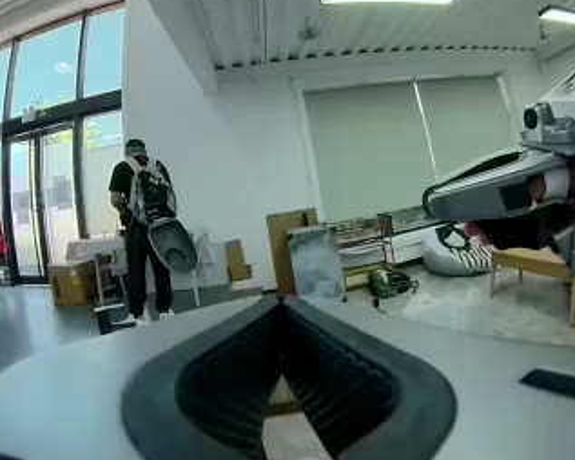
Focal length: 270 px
> Which is at a greater distance from the camera, the surface at (383,283) or the surface at (492,326)?
The surface at (383,283)
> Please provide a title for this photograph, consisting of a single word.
Workspace
> Let me know the depth of the surface at (463,174). Report lengths in meters.
Around 0.21 m
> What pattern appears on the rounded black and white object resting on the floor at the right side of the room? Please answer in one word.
Stripes
> Which is further into the scene, the backpack at (151,191) or the surface at (510,196)?
The backpack at (151,191)
> Estimate depth: the surface at (262,172). Report lengths in meters.
Around 3.22 m
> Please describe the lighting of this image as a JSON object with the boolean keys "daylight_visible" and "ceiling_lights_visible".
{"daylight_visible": true, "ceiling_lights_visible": true}
